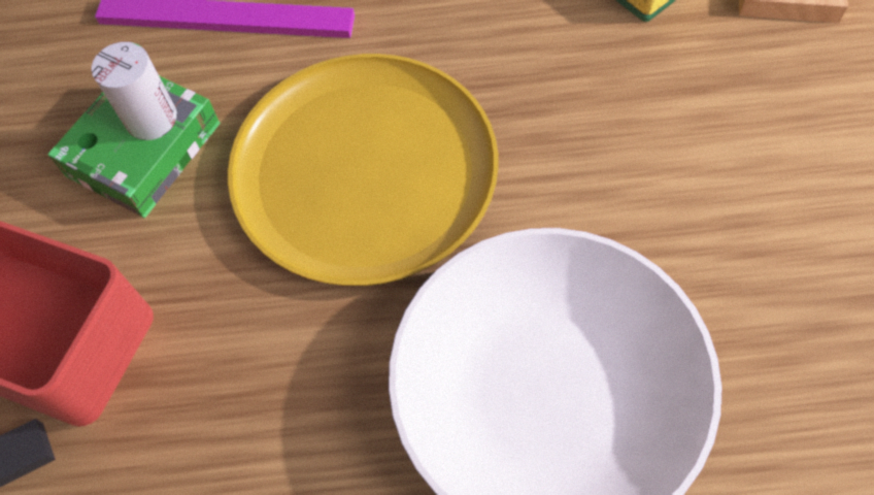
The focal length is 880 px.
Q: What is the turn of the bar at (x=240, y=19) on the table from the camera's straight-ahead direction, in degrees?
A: Approximately 79 deg.
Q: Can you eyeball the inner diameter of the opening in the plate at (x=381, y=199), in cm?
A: Approximately 14.7 centimeters.
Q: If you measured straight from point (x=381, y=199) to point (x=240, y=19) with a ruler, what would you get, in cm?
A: Approximately 15.9 centimeters.
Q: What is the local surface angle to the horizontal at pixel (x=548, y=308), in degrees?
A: Approximately 28 deg.
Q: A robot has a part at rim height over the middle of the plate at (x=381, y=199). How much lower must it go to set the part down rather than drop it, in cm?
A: Approximately 1.0 centimeters.
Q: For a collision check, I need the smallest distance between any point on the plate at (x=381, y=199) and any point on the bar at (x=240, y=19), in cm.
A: Approximately 2.4 centimeters.
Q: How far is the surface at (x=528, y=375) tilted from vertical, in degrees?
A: Approximately 90 deg.
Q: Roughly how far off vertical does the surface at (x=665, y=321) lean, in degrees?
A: Approximately 41 deg.
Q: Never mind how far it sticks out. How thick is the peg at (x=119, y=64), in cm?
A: Approximately 2.9 centimeters.
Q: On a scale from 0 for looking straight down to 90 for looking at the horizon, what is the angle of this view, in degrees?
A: Approximately 27 deg.
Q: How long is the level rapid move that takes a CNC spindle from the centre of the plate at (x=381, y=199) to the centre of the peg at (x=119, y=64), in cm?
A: Approximately 12.3 centimeters.
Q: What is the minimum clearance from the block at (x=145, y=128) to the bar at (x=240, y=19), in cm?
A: Approximately 4.6 centimeters.
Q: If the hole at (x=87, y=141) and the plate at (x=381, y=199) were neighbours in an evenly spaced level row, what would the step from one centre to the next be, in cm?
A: Approximately 15.4 centimeters.
